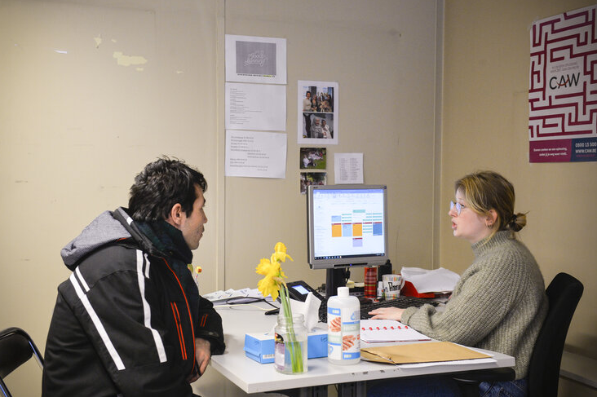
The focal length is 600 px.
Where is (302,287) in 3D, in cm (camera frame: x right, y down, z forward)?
(2, 39, 266)

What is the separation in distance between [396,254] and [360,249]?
1.03 m

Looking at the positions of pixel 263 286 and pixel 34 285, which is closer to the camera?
pixel 263 286

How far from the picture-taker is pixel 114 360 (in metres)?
1.57

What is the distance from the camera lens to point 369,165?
3.57m

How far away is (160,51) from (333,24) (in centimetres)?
101

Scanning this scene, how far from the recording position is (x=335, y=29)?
3.48 metres

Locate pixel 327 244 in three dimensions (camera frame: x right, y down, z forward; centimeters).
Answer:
(13, 20, 263)

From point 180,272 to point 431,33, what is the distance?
2.47m

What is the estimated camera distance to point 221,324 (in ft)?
6.69

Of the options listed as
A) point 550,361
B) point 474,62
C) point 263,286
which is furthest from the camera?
point 474,62

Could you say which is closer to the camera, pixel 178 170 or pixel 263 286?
pixel 263 286

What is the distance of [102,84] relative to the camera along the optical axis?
3083mm

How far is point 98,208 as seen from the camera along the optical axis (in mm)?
3098

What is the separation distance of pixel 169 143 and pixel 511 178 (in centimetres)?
179

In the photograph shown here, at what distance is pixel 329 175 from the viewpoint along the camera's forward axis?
3.48 metres

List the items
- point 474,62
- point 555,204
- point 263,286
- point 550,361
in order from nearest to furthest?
point 263,286 → point 550,361 → point 555,204 → point 474,62

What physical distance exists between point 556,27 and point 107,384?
2.45 m

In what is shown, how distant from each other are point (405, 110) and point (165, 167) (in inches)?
81.1

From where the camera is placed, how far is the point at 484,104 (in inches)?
131

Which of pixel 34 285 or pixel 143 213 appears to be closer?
pixel 143 213

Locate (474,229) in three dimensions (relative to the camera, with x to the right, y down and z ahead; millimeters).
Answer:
(634, 112, 2176)

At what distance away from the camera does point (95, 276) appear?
1.65m
